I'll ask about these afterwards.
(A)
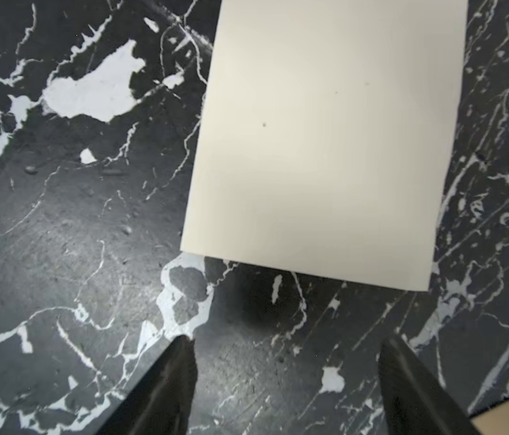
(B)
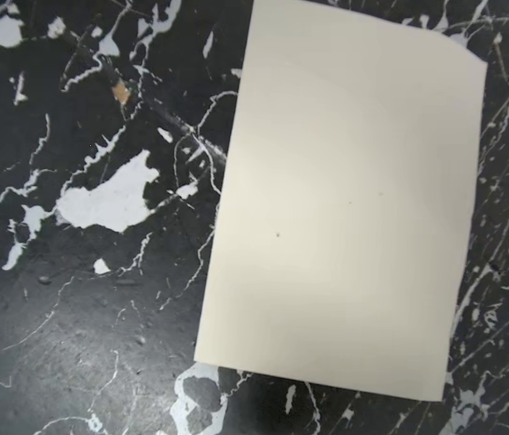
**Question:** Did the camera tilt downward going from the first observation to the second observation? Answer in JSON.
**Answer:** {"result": "no"}

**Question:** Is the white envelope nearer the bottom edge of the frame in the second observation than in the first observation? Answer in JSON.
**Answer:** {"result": "yes"}

